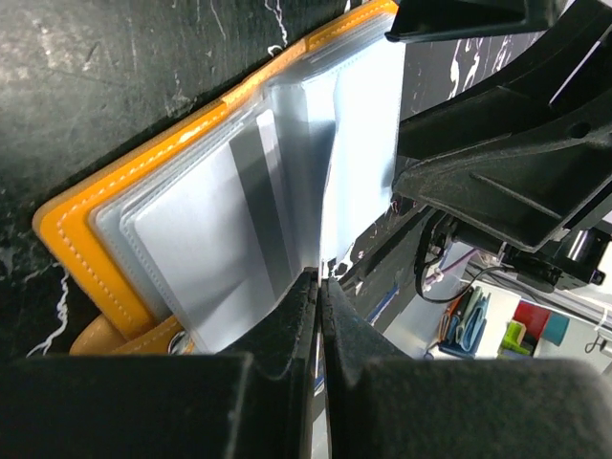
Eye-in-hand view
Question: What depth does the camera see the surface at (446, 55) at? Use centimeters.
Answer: 26.1 cm

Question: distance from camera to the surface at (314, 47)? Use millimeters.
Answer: 147 mm

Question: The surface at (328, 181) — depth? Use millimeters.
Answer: 158 mm

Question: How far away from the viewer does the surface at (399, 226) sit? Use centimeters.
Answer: 33.3 cm

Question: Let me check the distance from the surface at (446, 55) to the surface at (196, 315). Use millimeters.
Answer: 226 mm

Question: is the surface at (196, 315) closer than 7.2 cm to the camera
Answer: no

